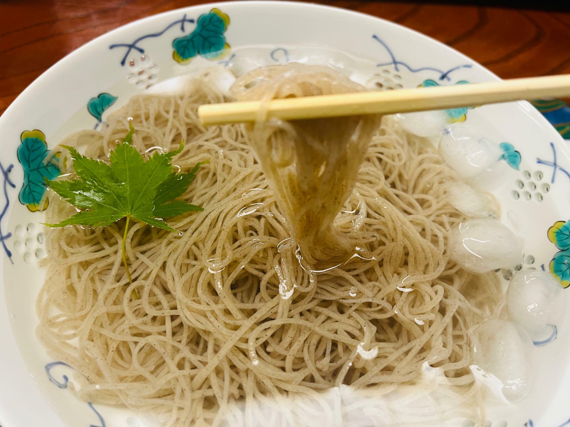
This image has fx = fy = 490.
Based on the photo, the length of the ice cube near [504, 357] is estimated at 1.2 inches.
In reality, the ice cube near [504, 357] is 0.8 inches wide.
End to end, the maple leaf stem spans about 1.2 inches.
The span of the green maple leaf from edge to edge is 2.4 inches.
